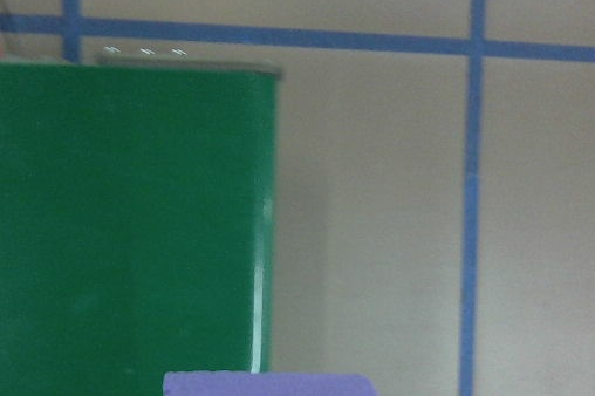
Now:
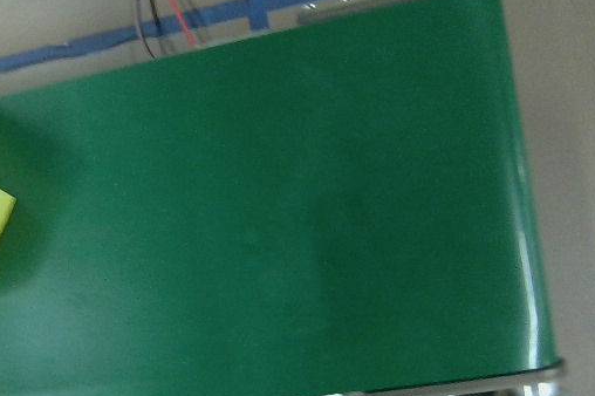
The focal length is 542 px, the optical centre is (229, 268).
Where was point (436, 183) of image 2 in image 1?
[190, 237]
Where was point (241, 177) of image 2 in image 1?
[13, 194]
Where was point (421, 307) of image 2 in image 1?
[159, 343]
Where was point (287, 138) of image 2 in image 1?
[65, 168]
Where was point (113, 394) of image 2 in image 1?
out of view
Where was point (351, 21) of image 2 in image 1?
[142, 78]
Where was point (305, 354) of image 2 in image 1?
[46, 373]
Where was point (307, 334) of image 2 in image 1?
[52, 354]
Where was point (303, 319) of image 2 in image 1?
[51, 340]
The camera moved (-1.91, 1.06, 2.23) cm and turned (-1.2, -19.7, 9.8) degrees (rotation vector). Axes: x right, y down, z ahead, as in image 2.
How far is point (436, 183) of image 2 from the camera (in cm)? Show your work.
Same point in image 1: (190, 237)
Lens distortion: small
Corrected for the turn = (190, 237) rotated by (1.2, 19.7, -9.8) degrees = (373, 215)
Disparity in x = 373 - 436 = -63 px
Pixels from centre = 373 - 229 = 144 px
Depth = (focal length × move right - pixels from centre × move ahead) / disparity = (542 × (-1.91) - 144 × 2.23) / (-63) = (-1035.22 - 321.12) / (-63) = -1356.34 / (-63) = 21.5 cm
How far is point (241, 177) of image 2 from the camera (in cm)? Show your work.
Same point in image 1: (13, 194)
Lens distortion: small
Corrected for the turn = (13, 194) rotated by (1.2, 19.7, -9.8) degrees = (199, 208)
Disparity in x = 199 - 241 = -42 px
Pixels from centre = 199 - 229 = -30 px
Depth = (focal length × move right - pixels from centre × move ahead) / disparity = (542 × (-1.91) - (-30) × 2.23) / (-42) = (-1035.22 - (-66.9)) / (-42) = -968.32 / (-42) = 23.1 cm
